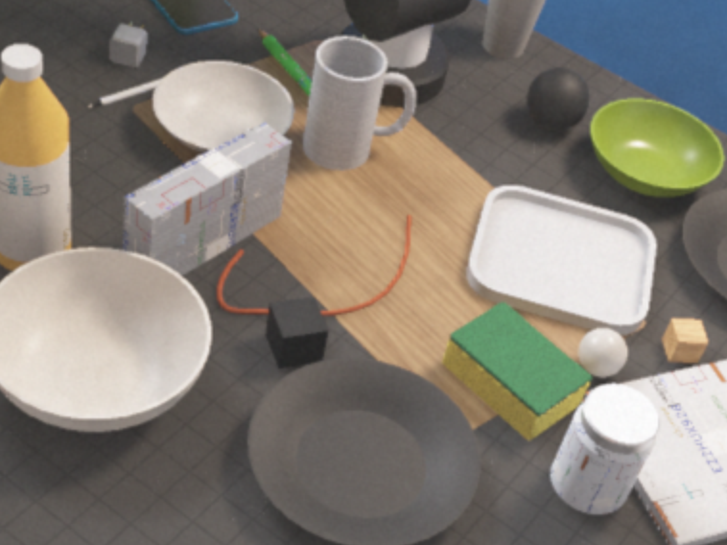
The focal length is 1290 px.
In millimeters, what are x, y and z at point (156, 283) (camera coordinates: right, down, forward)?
(-177, 9, 1098)

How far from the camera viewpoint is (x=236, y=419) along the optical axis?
1.06 m

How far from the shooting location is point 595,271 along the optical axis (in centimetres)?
124.8

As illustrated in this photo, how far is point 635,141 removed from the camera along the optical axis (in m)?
1.40

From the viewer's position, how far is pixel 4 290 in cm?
105.1

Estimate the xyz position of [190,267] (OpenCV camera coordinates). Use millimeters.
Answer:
(-156, -4, 1167)

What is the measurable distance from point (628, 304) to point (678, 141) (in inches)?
10.06

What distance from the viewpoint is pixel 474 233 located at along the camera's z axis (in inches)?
49.79

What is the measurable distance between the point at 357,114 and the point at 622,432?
0.43 m

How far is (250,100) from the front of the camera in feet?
4.39

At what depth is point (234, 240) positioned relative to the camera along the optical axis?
3.933ft

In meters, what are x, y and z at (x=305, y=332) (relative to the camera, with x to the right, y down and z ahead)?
(-0.049, 0.051, 1.085)

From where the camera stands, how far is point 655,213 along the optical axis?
4.358ft

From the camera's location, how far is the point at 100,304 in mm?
1104

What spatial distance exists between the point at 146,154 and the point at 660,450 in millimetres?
567
